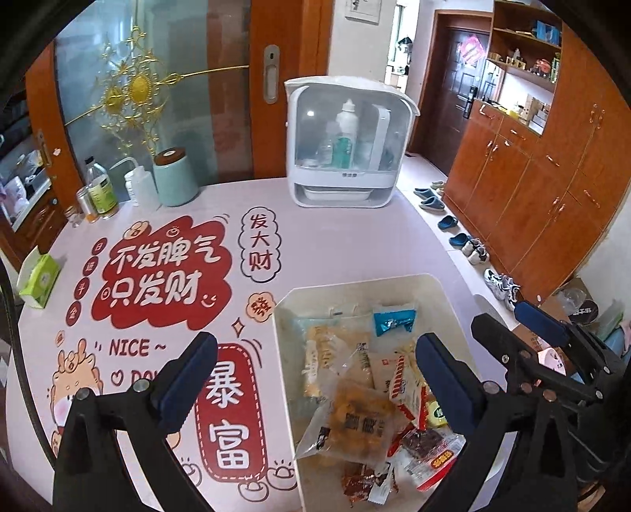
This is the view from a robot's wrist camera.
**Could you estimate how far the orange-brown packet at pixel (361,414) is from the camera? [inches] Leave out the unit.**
8.0

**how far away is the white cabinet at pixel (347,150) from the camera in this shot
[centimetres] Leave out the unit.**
47.3

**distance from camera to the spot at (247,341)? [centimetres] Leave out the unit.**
34.0

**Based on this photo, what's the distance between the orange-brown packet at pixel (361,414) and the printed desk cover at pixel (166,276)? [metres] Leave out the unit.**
0.404

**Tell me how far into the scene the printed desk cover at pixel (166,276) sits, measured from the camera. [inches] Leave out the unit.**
15.8

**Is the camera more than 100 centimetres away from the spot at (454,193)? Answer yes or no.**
Yes.

